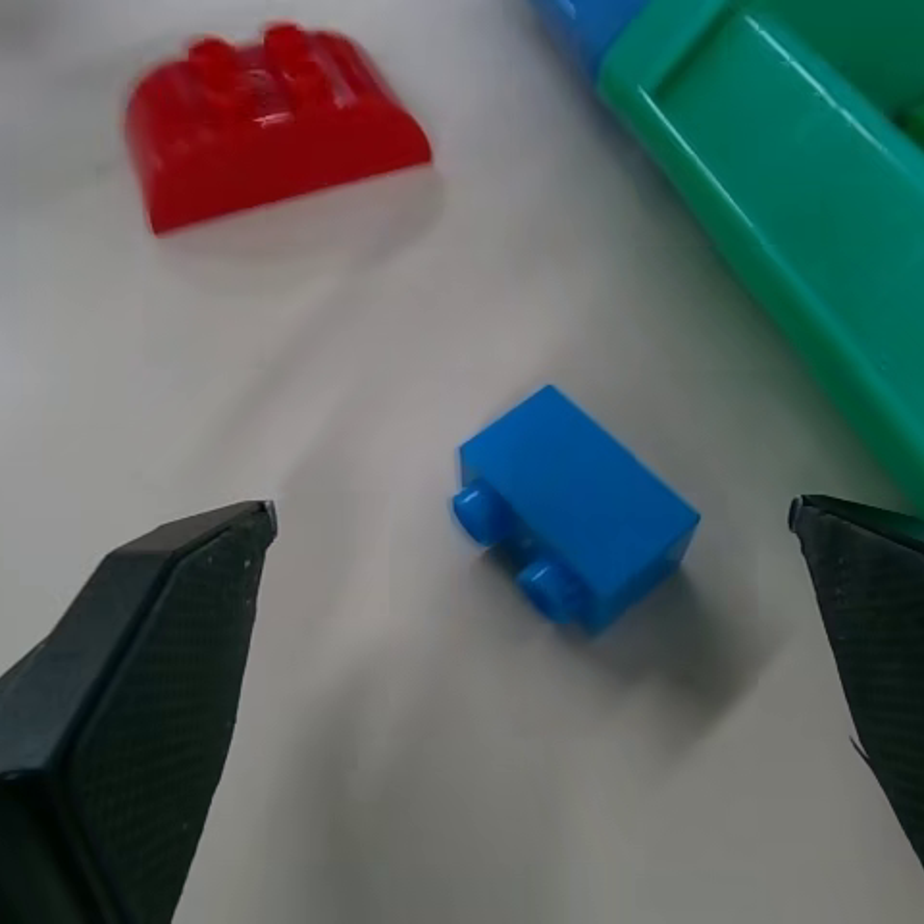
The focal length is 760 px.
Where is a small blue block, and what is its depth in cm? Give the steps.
Pixel: (574, 505)
Edges: (513, 562), (626, 449)
Size in pixels = sqrt((626 - 513)^2 + (562 - 449)^2) = 160 px
Actual size: about 2.5 cm
Distance = focal length * actual size / size in pixels = 760 * 2.5 / 160 = 11.9 cm
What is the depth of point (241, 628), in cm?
8.8
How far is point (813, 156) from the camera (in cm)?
11.1
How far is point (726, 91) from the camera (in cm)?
12.3
